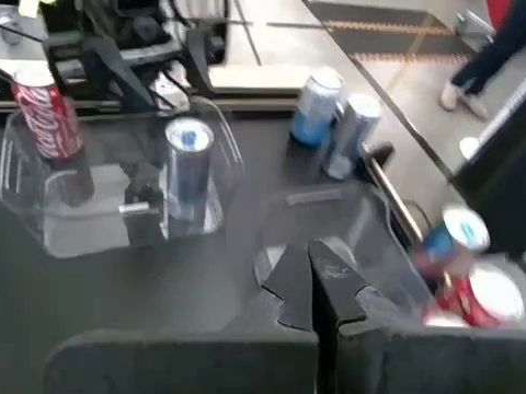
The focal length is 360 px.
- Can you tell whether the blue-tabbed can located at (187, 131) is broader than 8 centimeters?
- no
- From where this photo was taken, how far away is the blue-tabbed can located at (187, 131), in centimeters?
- about 40.3 centimeters
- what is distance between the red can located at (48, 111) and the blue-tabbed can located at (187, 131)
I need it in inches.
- about 7.6 inches
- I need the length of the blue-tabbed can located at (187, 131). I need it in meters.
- about 0.129 meters
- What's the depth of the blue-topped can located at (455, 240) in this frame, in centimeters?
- about 39.0 centimeters
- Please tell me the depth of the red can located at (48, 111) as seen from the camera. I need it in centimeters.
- about 44.6 centimeters
